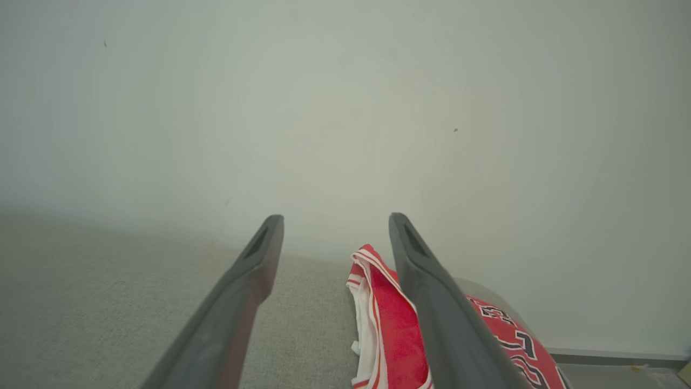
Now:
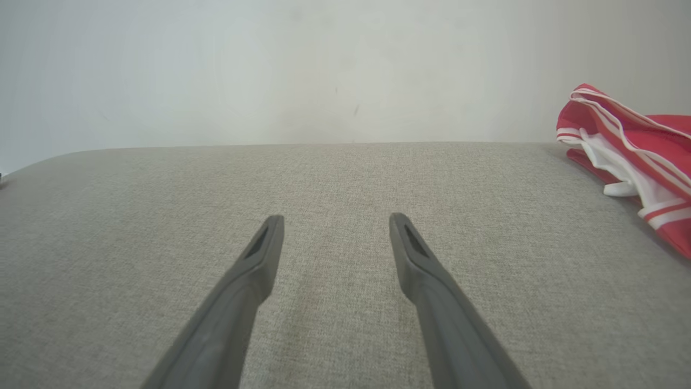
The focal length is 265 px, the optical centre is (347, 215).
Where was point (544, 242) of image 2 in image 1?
out of view
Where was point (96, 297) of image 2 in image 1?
out of view
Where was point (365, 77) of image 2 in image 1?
[234, 183]
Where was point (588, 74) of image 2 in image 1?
[409, 212]
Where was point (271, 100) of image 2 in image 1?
[140, 184]
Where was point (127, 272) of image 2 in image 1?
out of view
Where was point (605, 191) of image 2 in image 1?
[352, 347]
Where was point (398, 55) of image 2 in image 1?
[263, 172]
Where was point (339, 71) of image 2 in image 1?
[210, 173]
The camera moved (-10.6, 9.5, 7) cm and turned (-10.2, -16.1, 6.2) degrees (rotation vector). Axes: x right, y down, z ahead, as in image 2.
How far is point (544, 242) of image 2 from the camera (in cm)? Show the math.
In image 1: out of view, so can't triangulate
Estimated depth ≈ 15.9 cm
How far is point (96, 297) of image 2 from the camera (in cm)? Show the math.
In image 1: out of view, so can't triangulate
Estimated depth ≈ 14.8 cm
